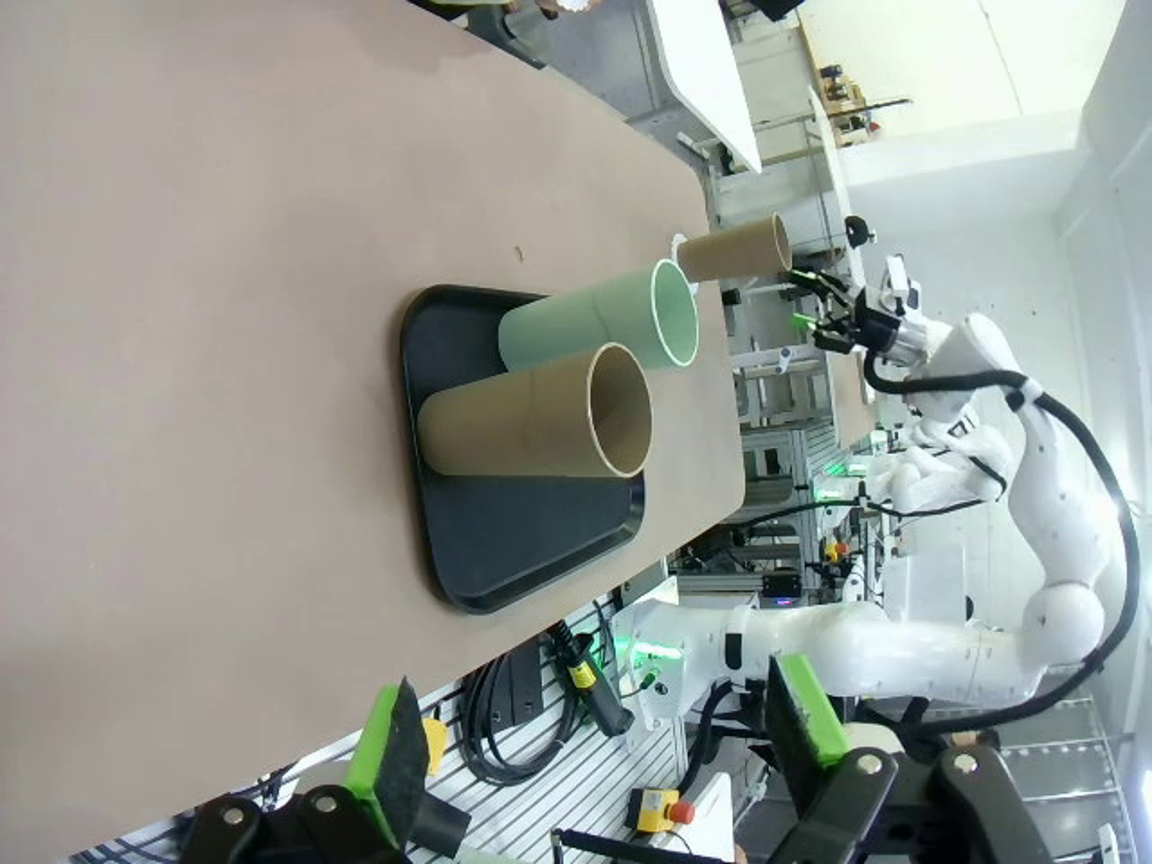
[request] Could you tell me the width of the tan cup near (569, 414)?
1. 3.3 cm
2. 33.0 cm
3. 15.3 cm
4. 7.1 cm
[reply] 4
